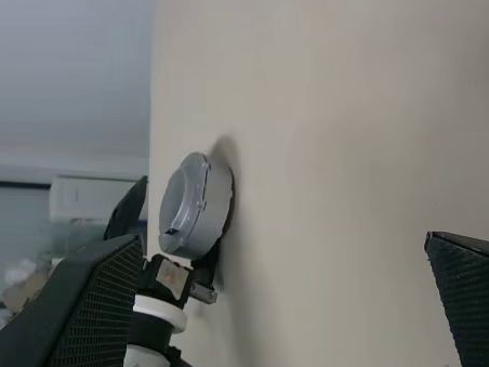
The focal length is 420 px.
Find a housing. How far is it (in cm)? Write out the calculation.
Location: (189, 207)
Edge pixels: (184, 259), (210, 155)
Size in pixels = √((210 - 184)² + (259 - 155)²) = 107 px
Actual size ≈ 8.9 cm
Distance from the camera = focal length · actual size / size in pixels = 420 · 8.9 / 107 = 34.9 cm
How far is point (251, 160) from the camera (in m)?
0.324
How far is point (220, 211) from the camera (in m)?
0.339
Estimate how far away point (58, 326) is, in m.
0.061
